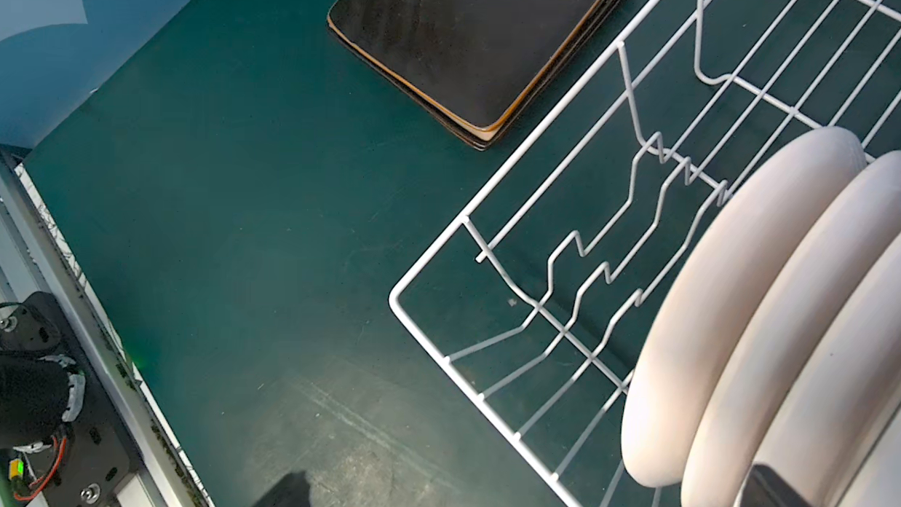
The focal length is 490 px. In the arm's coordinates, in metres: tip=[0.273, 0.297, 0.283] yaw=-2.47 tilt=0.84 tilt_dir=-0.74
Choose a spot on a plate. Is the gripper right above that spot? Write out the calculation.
Plate: at (741, 253)
Spot straight below the gripper: (575, 433)
Gap right in the picture ≈ 0.075 m
Gap up in the picture ≈ 0.067 m
Picture right, in the arm's axes = (cos(yaw), sin(yaw)) = (cos(-2.47), sin(-2.47)) = (-0.783, -0.622)
Picture up, in the arm's axes = (-sin(yaw), cos(yaw)) = (0.622, -0.783)
Move = gap right × picture right + gap up × picture up = 0.075 × (-0.783, -0.622) + 0.067 × (0.622, -0.783) = (-0.017, -0.099) m
Target = tip + move = (0.273, 0.297) + (-0.017, -0.099) = (0.256, 0.198) m
Length of the move = √((-0.017)² + (-0.099)²) = 0.100 m
Lined up (within 0.02 m)? 0.100 ≥ 0.02, so no
